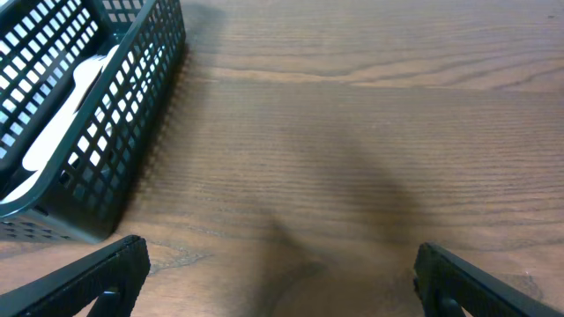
<question>Measured only along the gripper's pointing direction, how far away from the fingertips is the black basket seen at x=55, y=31 in meters? Format: JSON</question>
<answer>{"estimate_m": 0.236}</answer>
<question>Sideways and up-down adjustment to point the claw at the black basket in meters? Format: JSON Count right and up as positive.</question>
<answer>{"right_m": -0.225, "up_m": 0.068}</answer>
